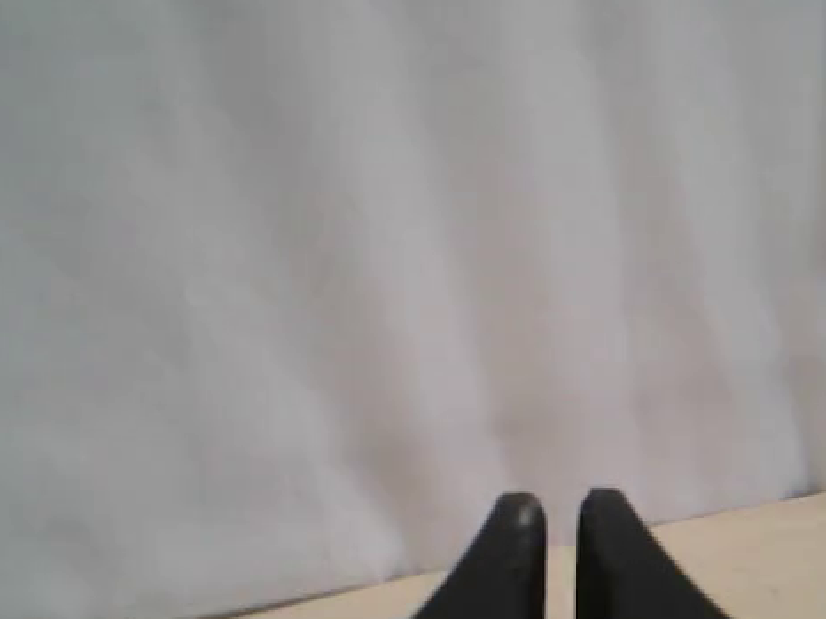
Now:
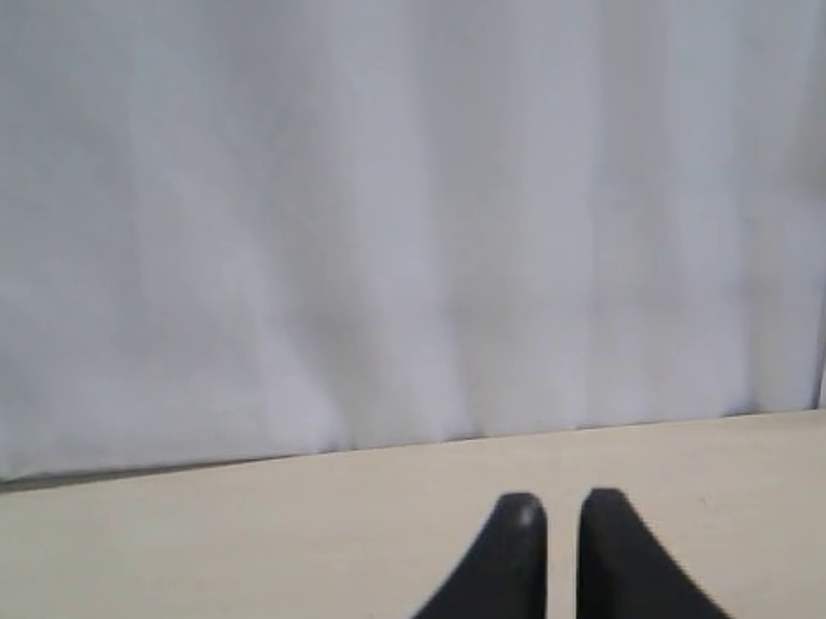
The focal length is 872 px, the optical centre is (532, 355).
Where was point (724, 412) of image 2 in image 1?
[784, 494]
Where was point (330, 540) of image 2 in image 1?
out of view
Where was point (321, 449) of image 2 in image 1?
[386, 576]
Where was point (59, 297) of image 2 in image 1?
[127, 456]
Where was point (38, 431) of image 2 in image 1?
[114, 589]
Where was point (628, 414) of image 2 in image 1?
[686, 508]
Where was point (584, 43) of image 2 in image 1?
[596, 159]
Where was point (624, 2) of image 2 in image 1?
[630, 117]
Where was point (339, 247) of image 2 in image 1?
[385, 377]
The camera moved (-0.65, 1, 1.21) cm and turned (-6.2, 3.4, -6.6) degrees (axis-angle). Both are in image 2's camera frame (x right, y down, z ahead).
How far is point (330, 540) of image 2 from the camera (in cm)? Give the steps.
Same point in image 1: out of view, so can't triangulate
Depth by eye ≈ 58.4 cm
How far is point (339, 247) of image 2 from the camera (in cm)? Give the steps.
Same point in image 1: (385, 377)
Lens distortion: small
With the camera's turn undone = (385, 377) rotated by (6.2, -3.4, 6.6) degrees = (334, 262)
Shift in y = 262 − 247 = 15 px
Pixels from centre = 262 − 355 = -93 px
Depth = (focal length × move down − pixels from centre × move ahead) / shift = (872 × 1 − (-93) × 1.21) / 15 = (872 − (-112.53)) / 15 = 984.53 / 15 = 65.6 cm
